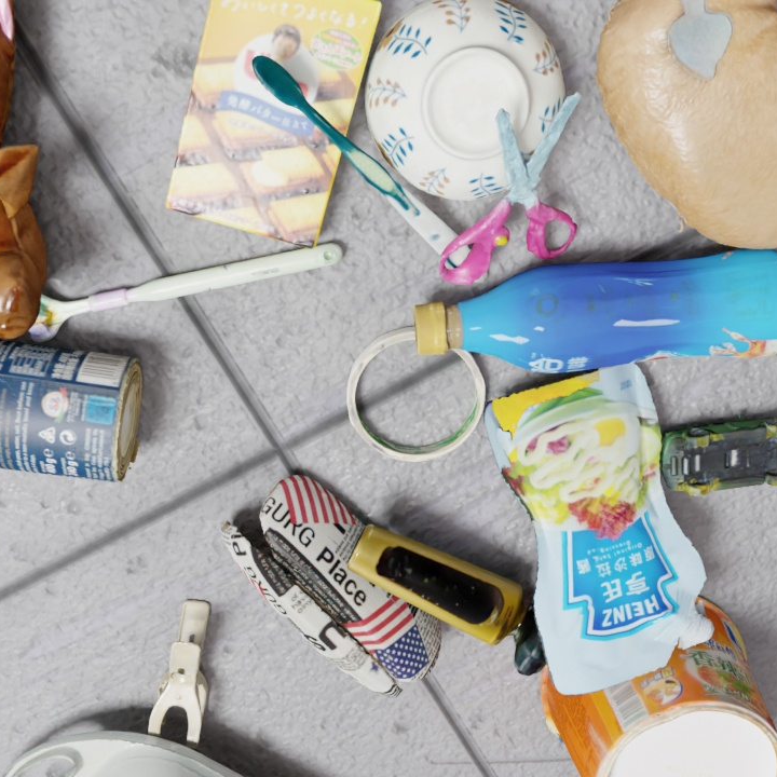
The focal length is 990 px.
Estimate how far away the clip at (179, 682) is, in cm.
66.2
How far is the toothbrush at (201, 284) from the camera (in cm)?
58.1
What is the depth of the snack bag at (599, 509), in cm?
61.0
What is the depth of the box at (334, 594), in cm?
64.0
